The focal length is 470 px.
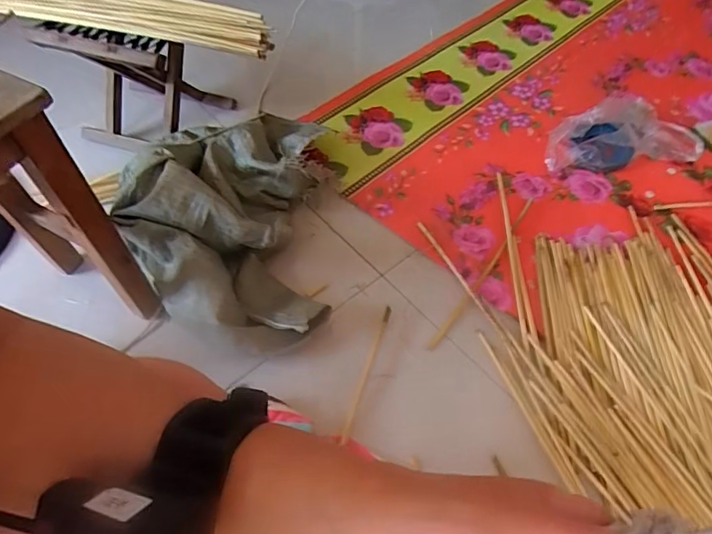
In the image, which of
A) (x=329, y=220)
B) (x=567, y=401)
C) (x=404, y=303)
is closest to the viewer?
(x=567, y=401)

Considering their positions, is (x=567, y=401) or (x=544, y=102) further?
(x=544, y=102)

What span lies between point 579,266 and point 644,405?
0.284m

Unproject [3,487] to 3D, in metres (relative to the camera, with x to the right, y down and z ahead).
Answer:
(-0.161, 0.101, 0.232)

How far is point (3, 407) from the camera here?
22.9 centimetres

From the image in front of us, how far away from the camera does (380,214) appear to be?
102.5cm

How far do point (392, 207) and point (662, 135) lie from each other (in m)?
0.683

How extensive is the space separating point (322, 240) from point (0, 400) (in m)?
0.774

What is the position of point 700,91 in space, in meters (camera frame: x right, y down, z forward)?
(0.968, -0.494, 1.219)

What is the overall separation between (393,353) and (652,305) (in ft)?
1.643

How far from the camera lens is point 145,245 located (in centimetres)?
87.8

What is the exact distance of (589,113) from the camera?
1.048 meters

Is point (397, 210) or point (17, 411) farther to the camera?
point (397, 210)

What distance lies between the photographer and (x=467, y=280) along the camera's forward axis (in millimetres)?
918

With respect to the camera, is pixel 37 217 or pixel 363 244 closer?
pixel 37 217

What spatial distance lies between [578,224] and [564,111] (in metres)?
0.386

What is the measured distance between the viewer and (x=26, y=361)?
9.39 inches

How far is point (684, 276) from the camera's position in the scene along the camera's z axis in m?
0.862

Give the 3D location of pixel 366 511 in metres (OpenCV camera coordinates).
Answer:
(0.005, 0.098, 0.187)

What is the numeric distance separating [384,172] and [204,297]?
1.638 ft

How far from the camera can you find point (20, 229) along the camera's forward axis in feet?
2.726

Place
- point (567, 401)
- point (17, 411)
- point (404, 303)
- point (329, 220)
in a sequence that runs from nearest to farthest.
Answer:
point (17, 411) → point (567, 401) → point (404, 303) → point (329, 220)

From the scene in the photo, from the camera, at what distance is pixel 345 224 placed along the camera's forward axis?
1016mm
